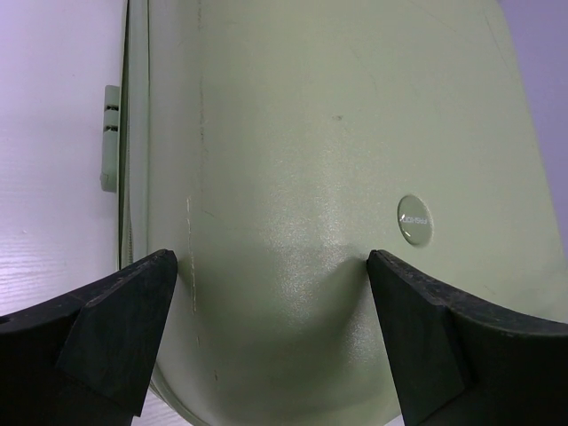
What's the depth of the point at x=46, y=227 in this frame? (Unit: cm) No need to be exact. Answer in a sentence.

Seen from the camera, the point at x=46, y=227 lies at a depth of 28cm.

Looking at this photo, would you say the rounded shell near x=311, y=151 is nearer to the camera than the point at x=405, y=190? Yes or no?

Yes

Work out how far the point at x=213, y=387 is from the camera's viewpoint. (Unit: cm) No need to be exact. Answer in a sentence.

Seen from the camera, the point at x=213, y=387 lies at a depth of 14cm.

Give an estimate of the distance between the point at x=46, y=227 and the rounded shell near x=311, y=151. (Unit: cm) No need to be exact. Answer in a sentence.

The distance from the point at x=46, y=227 to the rounded shell near x=311, y=151 is 24cm.

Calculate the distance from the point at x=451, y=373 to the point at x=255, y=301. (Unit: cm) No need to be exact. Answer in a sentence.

As the crow flies, the point at x=451, y=373 to the point at x=255, y=301 is 8cm.

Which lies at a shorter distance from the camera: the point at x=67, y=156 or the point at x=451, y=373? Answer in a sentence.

Of the point at x=451, y=373 and the point at x=67, y=156, the one nearer the lens is the point at x=451, y=373.

